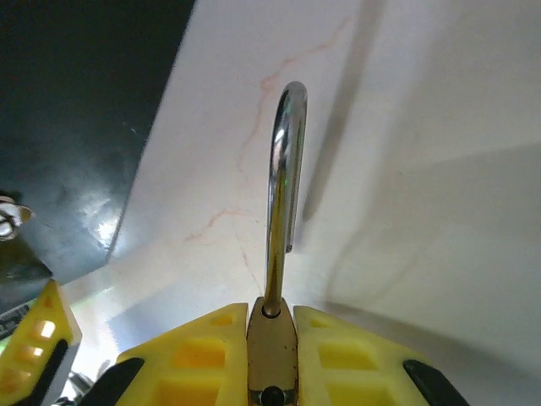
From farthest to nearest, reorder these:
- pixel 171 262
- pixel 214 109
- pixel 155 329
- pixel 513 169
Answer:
pixel 155 329 > pixel 171 262 > pixel 214 109 > pixel 513 169

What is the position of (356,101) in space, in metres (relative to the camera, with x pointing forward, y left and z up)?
(0.075, -0.020, 0.023)

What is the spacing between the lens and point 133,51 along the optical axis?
0.10 metres

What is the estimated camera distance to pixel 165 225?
0.15 meters

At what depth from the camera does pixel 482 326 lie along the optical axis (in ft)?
0.24

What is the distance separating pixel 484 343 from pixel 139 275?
0.579 feet

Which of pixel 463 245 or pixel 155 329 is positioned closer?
pixel 463 245

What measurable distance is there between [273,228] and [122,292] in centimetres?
19.6

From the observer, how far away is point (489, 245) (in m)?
0.07

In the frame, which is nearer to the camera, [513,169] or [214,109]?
[513,169]

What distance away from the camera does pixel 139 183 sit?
156 millimetres

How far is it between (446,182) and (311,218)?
0.04 meters

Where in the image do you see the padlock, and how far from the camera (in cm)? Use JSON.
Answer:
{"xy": [272, 348], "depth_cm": 7.5}

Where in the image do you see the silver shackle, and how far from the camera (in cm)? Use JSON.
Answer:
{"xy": [283, 178], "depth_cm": 6.7}

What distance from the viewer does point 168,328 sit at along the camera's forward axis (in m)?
0.20

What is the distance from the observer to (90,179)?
13.8 cm

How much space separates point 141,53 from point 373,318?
4.14 inches

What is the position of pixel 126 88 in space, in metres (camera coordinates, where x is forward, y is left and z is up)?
(0.109, 0.047, 0.038)

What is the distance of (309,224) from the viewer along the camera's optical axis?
9.7 centimetres
